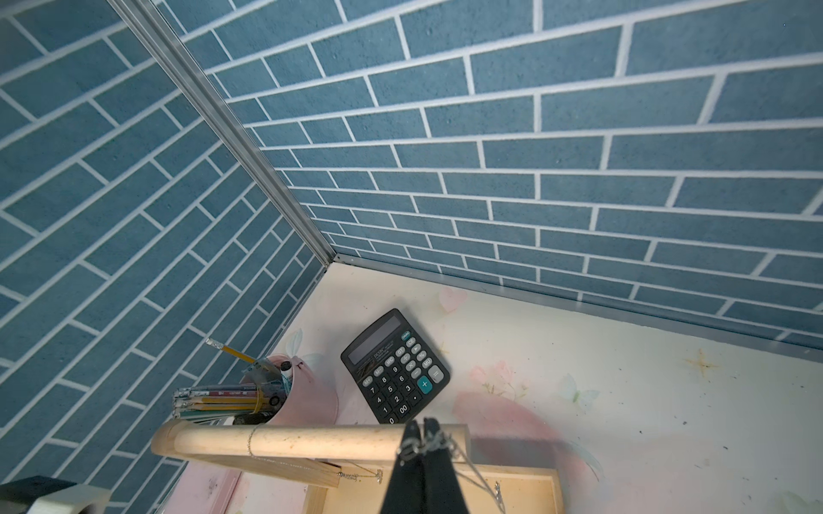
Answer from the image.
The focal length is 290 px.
- At what distance from the camera does the black calculator appear? In millimeters, please. Leave out the unit.
= 444
- narrower than 50 mm, the black calculator?
= No
